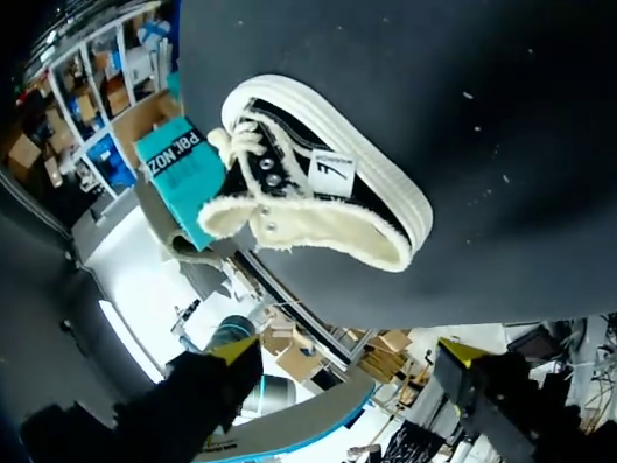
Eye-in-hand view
- Camera-to-shoe seen at 317,202 range?
- 17.4 centimeters.
- Camera-to-spot at pixel 538,142 range?
- 8.9 centimeters.
- Camera-to-spot at pixel 412,231 range?
- 18.2 centimeters.
- Camera-to-spot at pixel 514,357 range?
- 5.2 centimeters.
- Camera-to-spot at pixel 472,179 range?
- 14.3 centimeters.
